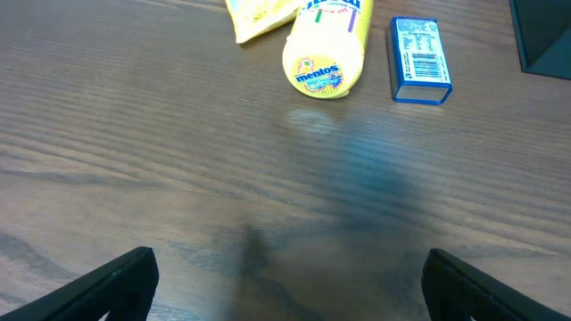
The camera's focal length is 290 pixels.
camera distance difference the spot at pixel <136, 97> vs the spot at pixel <317, 52> = 0.04 m
closest between the spot at pixel <438, 60> and the spot at pixel <476, 251> = the spot at pixel <476, 251>
the spot at pixel <237, 189> camera depth = 0.19 m
the spot at pixel <375, 253> distance from lens = 0.17 m
range to the spot at pixel <528, 92> = 0.23 m
d(the spot at pixel <317, 52>, the spot at pixel <528, 92>) = 0.19 m
